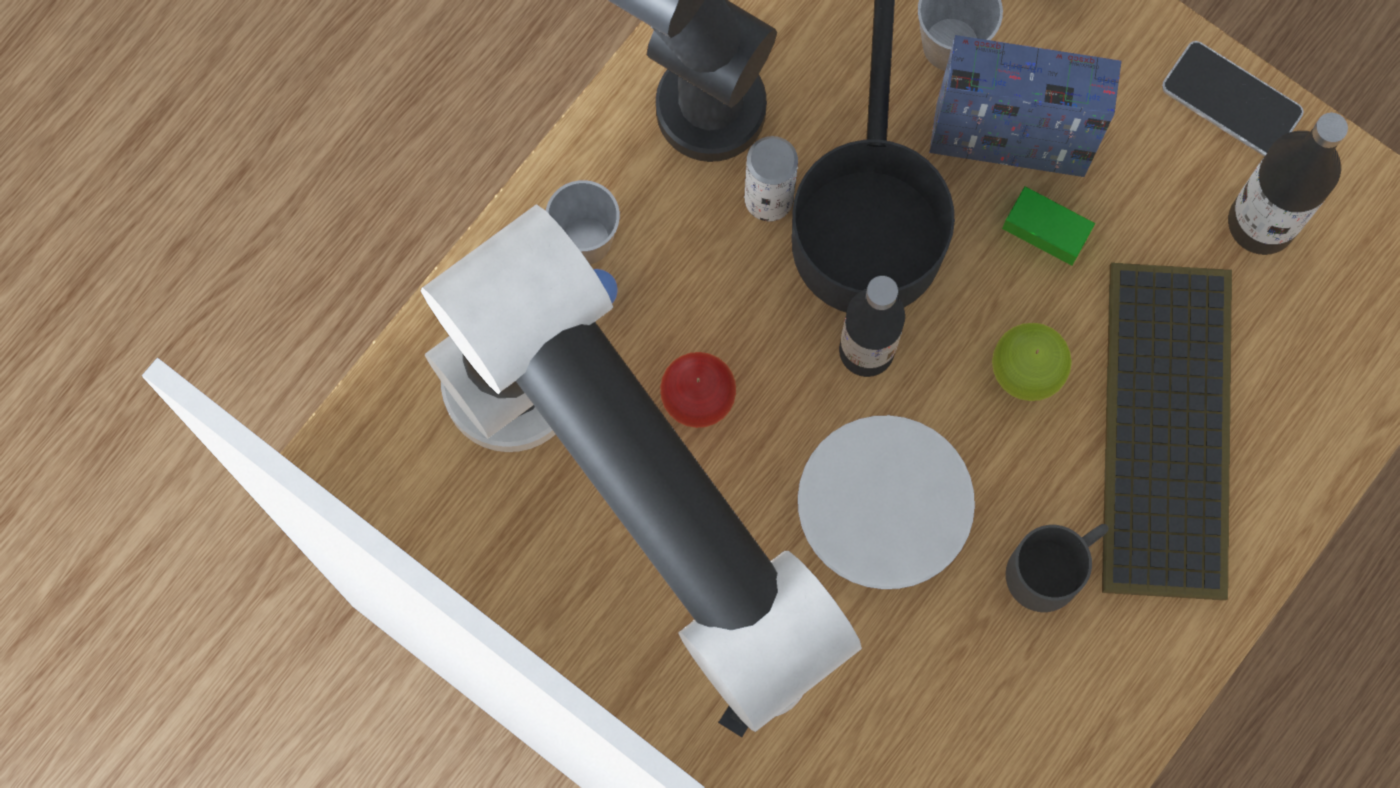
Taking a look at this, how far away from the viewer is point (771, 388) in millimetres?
2623

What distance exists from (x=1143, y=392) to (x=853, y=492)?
32.6 cm

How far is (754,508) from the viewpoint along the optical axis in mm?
2593

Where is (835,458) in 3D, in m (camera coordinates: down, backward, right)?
(0.068, -2.585, 0.143)

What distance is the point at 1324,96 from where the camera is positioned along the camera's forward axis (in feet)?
11.856

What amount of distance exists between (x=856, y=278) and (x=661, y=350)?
0.736 ft

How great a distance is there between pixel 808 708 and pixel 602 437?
1.985 feet

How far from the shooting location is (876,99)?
8.502 ft

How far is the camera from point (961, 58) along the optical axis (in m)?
2.497

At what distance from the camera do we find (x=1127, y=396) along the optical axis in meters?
2.604

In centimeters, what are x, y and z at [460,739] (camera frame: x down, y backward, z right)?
(47.7, -339.3, -33.1)

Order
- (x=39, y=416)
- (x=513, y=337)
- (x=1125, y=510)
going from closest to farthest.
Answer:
(x=513, y=337) < (x=1125, y=510) < (x=39, y=416)

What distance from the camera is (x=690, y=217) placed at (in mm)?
2668

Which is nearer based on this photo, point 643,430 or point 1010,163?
point 643,430

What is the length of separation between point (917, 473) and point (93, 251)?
1497 mm

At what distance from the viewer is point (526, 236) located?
2.017 meters

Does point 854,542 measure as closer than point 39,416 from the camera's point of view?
Yes
